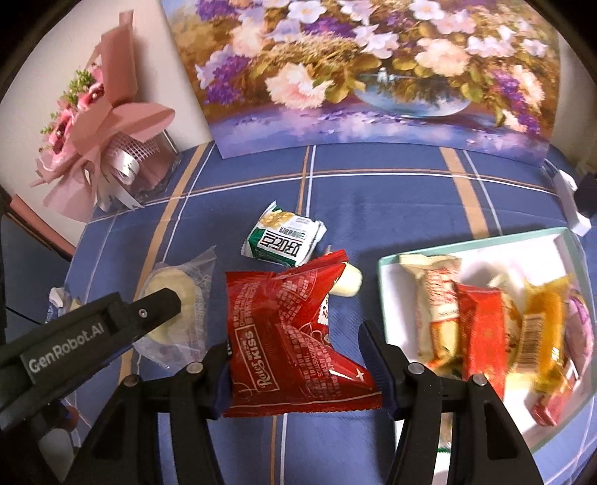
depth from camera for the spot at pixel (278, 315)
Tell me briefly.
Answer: The camera is separated from the spot at pixel (278, 315) by 0.091m.
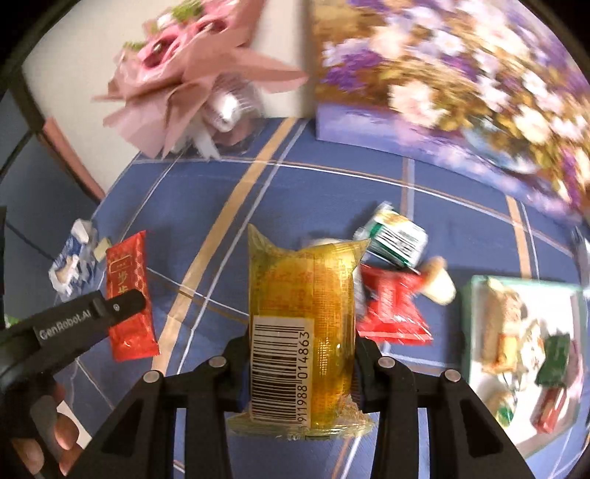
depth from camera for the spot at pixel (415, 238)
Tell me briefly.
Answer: The camera is separated from the spot at pixel (415, 238) by 0.219m.
